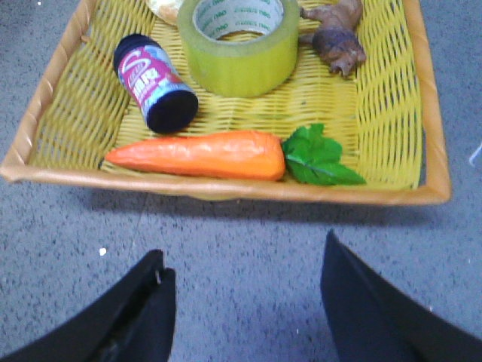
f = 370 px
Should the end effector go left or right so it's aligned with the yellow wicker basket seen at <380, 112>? right
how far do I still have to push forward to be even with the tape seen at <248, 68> 23.1 cm
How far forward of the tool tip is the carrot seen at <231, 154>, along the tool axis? 16.1 cm
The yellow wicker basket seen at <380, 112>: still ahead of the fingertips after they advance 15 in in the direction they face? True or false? false
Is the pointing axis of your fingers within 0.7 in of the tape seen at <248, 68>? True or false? false
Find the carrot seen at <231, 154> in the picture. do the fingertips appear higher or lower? lower
